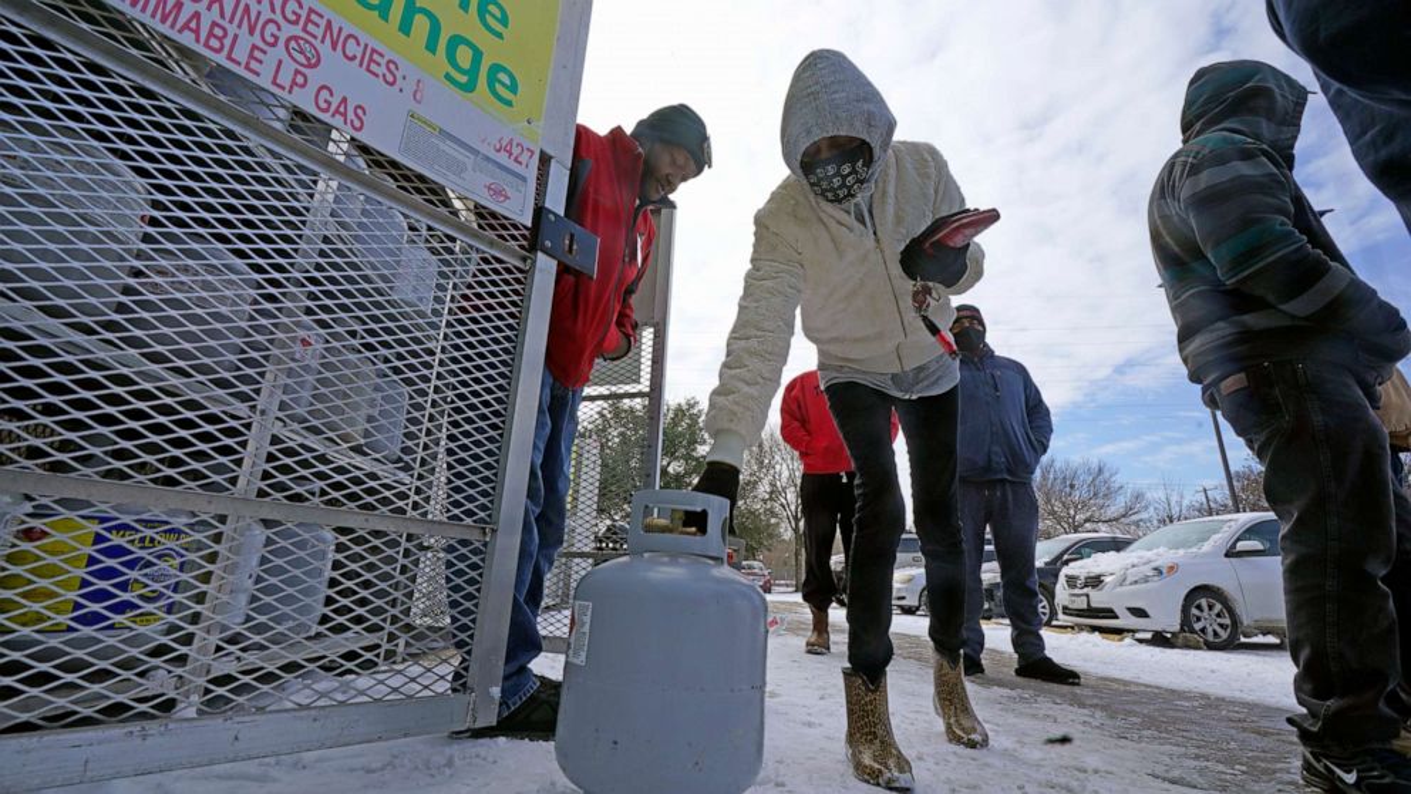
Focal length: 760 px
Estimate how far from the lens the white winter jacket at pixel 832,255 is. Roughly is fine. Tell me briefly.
6 feet or so.
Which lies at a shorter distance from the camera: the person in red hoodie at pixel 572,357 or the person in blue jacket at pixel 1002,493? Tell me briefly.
The person in red hoodie, I think.
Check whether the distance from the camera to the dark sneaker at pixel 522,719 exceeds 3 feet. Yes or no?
Yes
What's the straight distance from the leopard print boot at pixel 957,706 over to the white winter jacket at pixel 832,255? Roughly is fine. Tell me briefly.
That's roughly 4 feet.
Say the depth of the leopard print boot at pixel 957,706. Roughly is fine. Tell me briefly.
I'd say 6 feet.
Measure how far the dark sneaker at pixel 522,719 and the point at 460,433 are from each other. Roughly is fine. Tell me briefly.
Around 2 feet.
